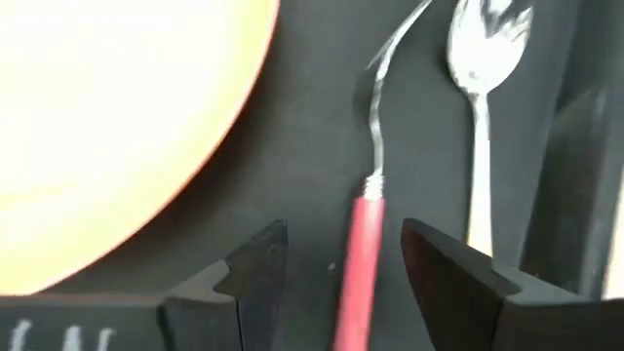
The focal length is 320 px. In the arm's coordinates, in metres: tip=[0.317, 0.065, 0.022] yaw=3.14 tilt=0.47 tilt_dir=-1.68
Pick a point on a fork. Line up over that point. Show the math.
Fork: pixel (363, 243)
Going straight down, the gripper lands at: (333, 226)
Gap right in the image ≈ 0.011 m
Gap up in the image ≈ -0.007 m
Image right, in the arm's axes = (cos(yaw), sin(yaw)) = (cos(3.14), sin(3.14)) = (-1.000, 0.002)
Image up, in the arm's axes = (-sin(yaw), cos(yaw)) = (-0.002, -1.000)
Move = gap right × image right + gap up × image up = 0.011 × (-1.000, 0.002) + (-0.007) × (-0.002, -1.000) = (-0.011, 0.007) m
Goal = tip + move = (0.317, 0.065) + (-0.011, 0.007) = (0.306, 0.072) m
Length of the move = √((-0.011)² + 0.007²) = 0.013 m
Already lined up (within 0.02 m)? 0.013 < 0.02, so yes
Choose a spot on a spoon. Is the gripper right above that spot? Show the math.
Spoon: pixel (477, 79)
Going straight down, the gripper lands at: (333, 226)
Gap right in the image ≈ 0.067 m
Gap up in the image ≈ 0.067 m
Image right, in the arm's axes = (cos(yaw), sin(yaw)) = (cos(3.14), sin(3.14)) = (-1.000, 0.002)
Image up, in the arm's axes = (-sin(yaw), cos(yaw)) = (-0.002, -1.000)
Move = gap right × image right + gap up × image up = 0.067 × (-1.000, 0.002) + 0.067 × (-0.002, -1.000) = (-0.067, -0.067) m
Goal = tip + move = (0.317, 0.065) + (-0.067, -0.067) = (0.250, -0.002) m
Length of the move = √((-0.067)² + (-0.067)²) = 0.095 m
Lined up (within 0.02 m)? 0.095 ≥ 0.02, so no
